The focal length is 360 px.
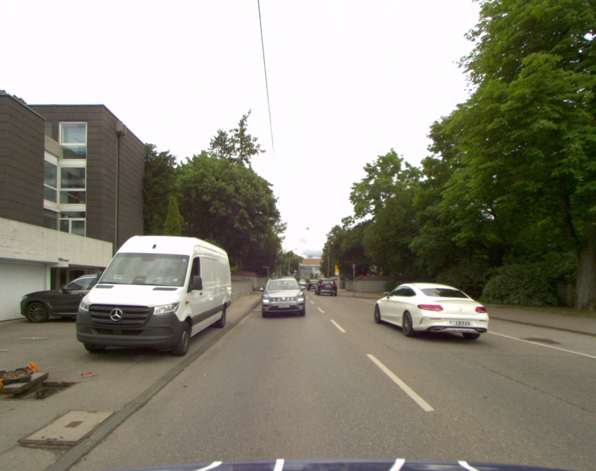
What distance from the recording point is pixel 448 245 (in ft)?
83.6

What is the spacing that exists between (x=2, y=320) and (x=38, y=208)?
6.44 metres

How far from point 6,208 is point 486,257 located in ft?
105

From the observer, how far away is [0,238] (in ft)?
36.6

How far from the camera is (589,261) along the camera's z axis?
52.3 ft

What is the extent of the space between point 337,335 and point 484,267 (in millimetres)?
20632

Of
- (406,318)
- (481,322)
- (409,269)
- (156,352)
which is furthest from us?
(409,269)

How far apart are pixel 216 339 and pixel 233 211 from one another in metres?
26.1

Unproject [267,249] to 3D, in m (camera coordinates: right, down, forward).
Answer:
(-3.96, 1.96, 44.38)

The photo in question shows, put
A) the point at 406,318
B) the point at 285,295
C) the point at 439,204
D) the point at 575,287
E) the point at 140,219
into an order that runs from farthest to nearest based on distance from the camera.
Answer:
the point at 439,204, the point at 140,219, the point at 575,287, the point at 285,295, the point at 406,318

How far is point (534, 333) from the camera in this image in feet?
38.0

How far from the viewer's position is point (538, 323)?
44.6ft

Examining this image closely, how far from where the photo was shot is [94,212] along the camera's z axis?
18.4 metres

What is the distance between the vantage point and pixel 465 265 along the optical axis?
87.2 ft

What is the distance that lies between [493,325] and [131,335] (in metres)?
6.97

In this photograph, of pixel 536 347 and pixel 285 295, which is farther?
pixel 285 295

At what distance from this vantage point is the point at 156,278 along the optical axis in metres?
8.24

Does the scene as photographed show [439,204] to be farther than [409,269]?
No

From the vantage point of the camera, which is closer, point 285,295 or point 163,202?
point 285,295

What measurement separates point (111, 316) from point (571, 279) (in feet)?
71.1

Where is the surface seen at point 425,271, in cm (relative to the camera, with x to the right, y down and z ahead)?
(1122, 328, 3218)

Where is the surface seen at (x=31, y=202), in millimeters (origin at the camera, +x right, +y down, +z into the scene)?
(-11987, -1460, 15655)

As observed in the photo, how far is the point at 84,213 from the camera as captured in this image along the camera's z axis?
1911cm
